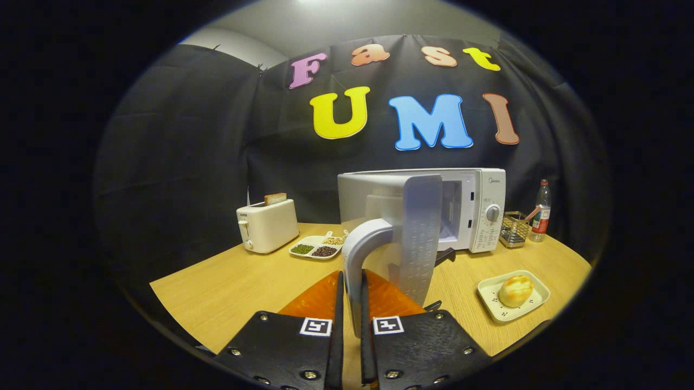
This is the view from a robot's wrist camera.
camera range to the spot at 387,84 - 657 millimetres.
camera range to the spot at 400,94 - 648 millimetres.
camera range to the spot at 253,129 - 868 millimetres.
